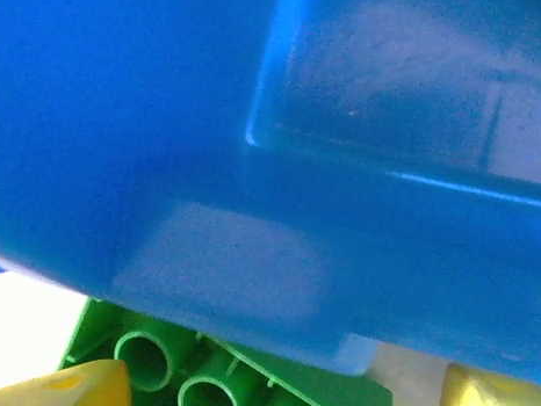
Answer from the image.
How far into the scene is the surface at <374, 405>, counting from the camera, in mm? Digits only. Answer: 94
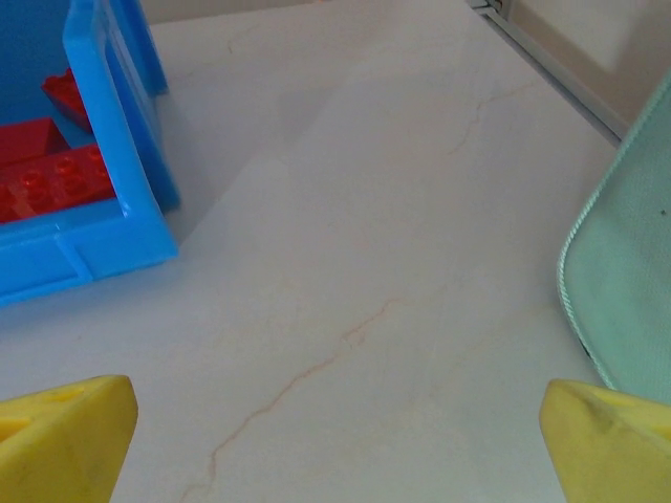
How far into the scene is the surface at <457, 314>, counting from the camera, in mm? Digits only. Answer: 199
